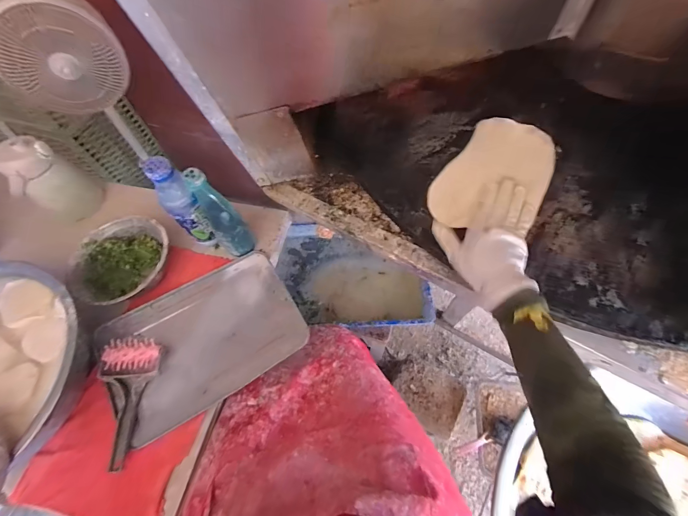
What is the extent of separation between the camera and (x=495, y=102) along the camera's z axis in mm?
536

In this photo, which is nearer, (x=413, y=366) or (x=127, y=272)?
(x=127, y=272)

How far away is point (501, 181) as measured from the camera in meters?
0.487

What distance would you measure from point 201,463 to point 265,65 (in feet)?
1.986

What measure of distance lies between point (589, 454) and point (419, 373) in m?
0.842

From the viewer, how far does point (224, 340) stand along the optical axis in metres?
0.584

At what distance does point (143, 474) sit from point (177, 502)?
0.070m

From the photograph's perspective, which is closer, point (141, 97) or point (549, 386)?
point (549, 386)

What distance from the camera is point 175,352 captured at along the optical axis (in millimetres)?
574

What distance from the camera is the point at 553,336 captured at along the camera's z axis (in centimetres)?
33.8

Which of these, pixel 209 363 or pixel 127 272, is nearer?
pixel 209 363

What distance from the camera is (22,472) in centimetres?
50.7

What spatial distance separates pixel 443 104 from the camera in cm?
55.4

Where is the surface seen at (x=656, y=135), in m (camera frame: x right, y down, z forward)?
(0.465, -0.182, 0.478)

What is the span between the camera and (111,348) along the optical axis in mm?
541

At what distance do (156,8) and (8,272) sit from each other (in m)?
0.550

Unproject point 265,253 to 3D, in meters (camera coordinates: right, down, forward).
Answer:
(-0.163, -0.008, 0.670)

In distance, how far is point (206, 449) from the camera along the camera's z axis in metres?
0.517

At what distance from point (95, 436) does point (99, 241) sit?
36.2cm

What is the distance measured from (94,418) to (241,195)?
6.194 feet

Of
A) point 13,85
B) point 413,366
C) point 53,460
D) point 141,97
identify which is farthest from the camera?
point 141,97

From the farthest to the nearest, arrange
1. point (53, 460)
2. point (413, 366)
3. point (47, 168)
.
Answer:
point (413, 366)
point (47, 168)
point (53, 460)

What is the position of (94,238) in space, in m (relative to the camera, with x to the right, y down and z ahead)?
(-0.502, -0.040, 0.647)
